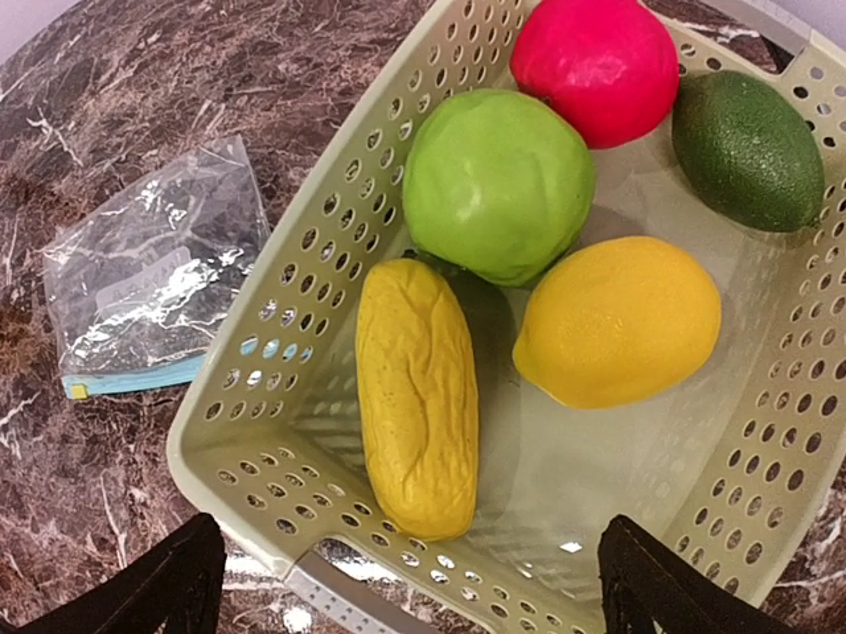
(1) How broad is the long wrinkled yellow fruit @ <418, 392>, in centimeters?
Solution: 4.6 cm
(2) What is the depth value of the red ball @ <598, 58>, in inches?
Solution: 5.7 in
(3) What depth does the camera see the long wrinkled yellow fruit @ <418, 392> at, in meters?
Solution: 0.166 m
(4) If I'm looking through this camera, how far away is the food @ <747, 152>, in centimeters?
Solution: 14.3 cm
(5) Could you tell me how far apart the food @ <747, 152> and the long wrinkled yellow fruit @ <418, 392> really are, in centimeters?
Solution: 16.8 cm
